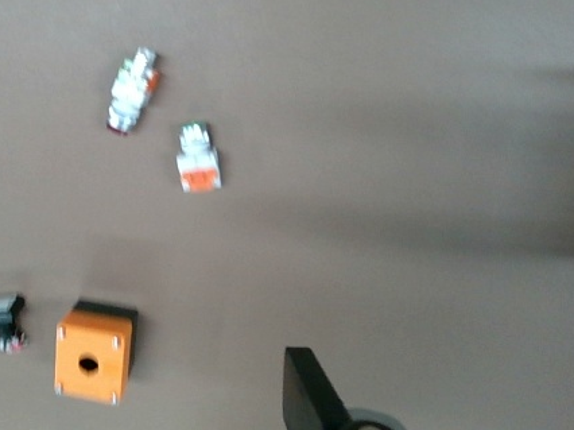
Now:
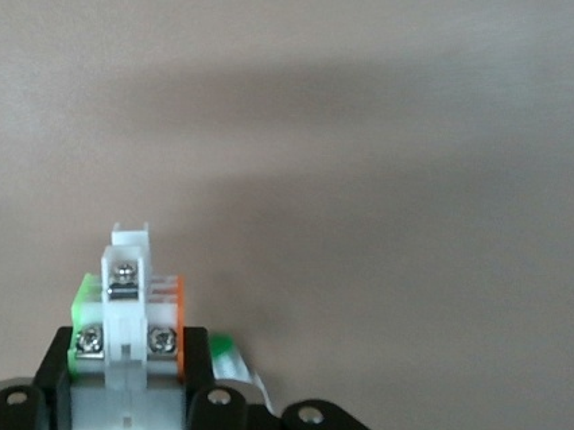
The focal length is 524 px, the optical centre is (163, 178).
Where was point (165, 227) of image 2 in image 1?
[182, 56]
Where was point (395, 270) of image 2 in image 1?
[300, 104]
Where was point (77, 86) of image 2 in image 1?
out of view
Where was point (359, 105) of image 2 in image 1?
[296, 8]
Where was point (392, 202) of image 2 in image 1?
[305, 66]
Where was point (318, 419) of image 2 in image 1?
on the gripper
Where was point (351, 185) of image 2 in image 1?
[284, 52]
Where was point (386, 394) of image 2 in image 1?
[282, 175]
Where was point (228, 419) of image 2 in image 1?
on the gripper
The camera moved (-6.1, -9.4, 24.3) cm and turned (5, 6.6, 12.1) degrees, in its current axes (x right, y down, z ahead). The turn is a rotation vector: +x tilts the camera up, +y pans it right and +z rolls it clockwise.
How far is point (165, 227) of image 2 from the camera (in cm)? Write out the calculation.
Same point in image 1: (182, 56)
Lens distortion: small
Without the rotation = (182, 56) rotated by (-5, -6.6, -12.1) degrees = (101, 108)
Parallax in y = 108 - 227 = -119 px
Pixels from centre = 108 - 178 = -70 px
Depth = (focal length * move down - pixels from centre * move ahead) / parallax = (524 * (-9.4) - (-70) * 24.3) / (-119) = (-4925.6 - (-1701)) / (-119) = -3224.6 / (-119) = 27.1 cm
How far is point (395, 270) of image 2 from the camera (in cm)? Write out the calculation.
Same point in image 1: (300, 104)
Lens distortion: small
Without the rotation = (300, 104) rotated by (-5, -6.6, -12.1) degrees = (223, 131)
Parallax in x = 223 - 395 = -172 px
Pixels from centre = 223 - 163 = 60 px
Depth = (focal length * move right - pixels from centre * move ahead) / parallax = (524 * (-6.1) - 60 * 24.3) / (-172) = (-3196.4 - 1458) / (-172) = -4654.4 / (-172) = 27.1 cm
